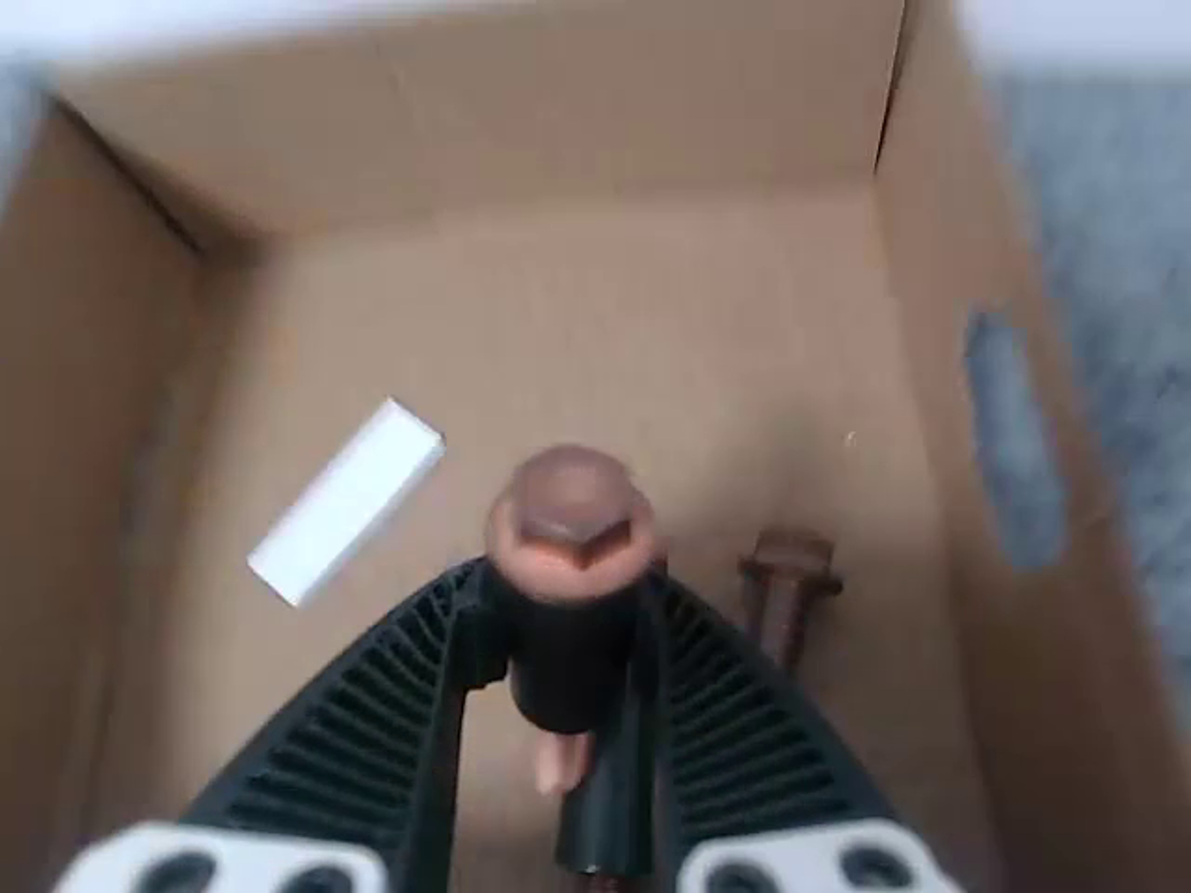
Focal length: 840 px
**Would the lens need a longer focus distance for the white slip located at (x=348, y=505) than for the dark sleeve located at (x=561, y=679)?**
yes

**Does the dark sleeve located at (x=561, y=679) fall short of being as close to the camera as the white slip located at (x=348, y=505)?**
no

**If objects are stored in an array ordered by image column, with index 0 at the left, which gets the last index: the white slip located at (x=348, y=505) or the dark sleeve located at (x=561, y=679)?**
the dark sleeve

